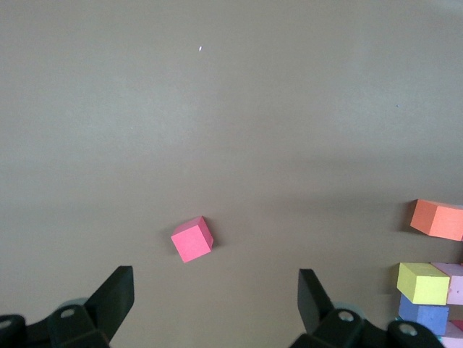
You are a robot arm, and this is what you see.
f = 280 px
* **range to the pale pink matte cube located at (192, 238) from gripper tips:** 38.5 centimetres
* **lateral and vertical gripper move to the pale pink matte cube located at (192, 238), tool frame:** left: 7.0 centimetres, then down: 8.9 centimetres
